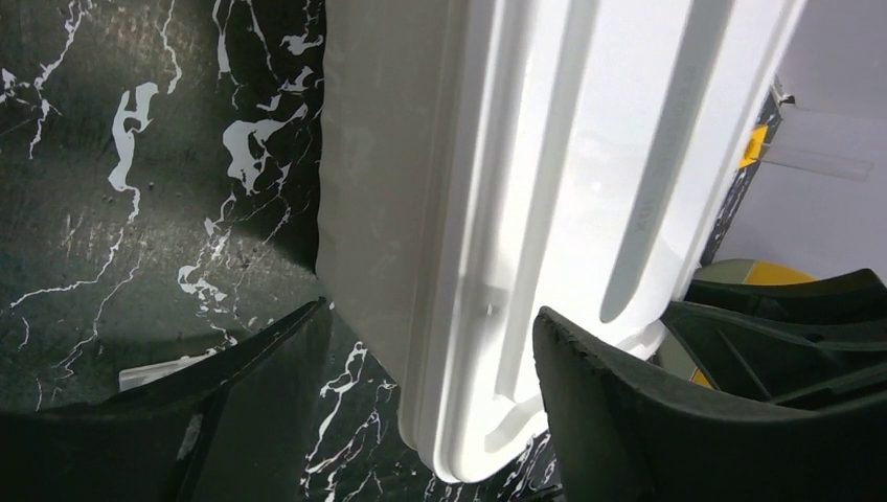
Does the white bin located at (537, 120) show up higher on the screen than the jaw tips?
yes
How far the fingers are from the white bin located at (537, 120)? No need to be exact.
7 cm
